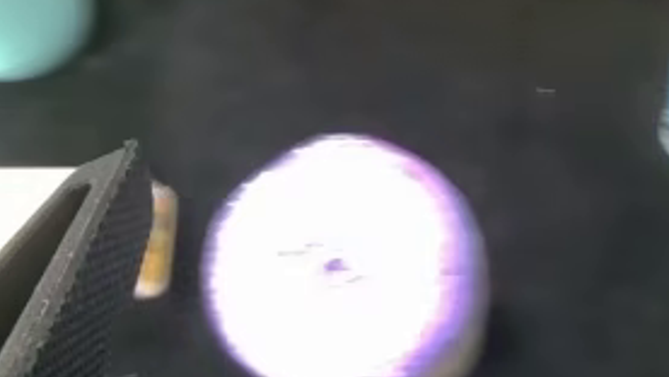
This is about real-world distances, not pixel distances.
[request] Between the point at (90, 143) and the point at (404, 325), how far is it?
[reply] 8.2 inches
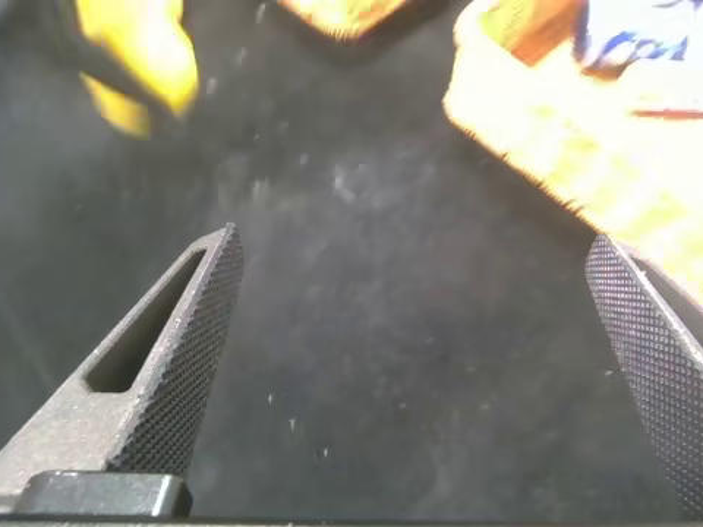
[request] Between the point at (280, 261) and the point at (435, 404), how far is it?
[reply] 5.2 inches
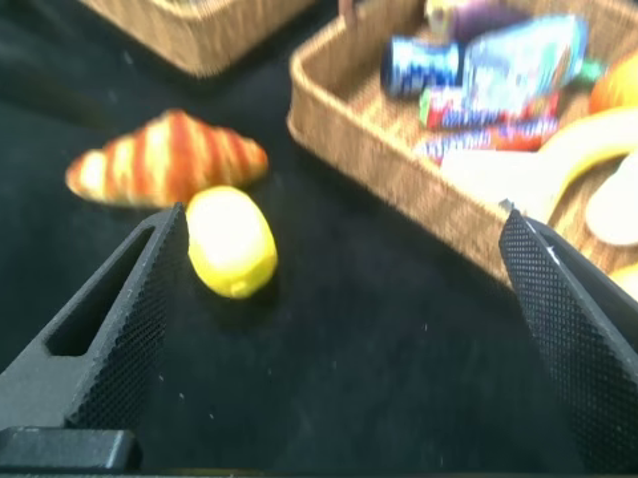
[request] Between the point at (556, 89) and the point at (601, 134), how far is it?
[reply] 2.6 inches
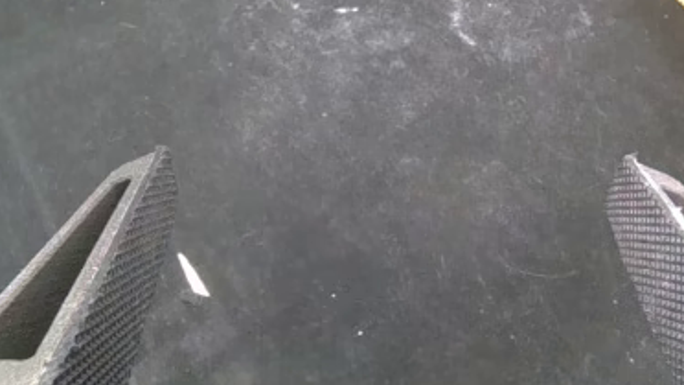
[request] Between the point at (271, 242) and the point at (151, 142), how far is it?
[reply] 3.0 inches
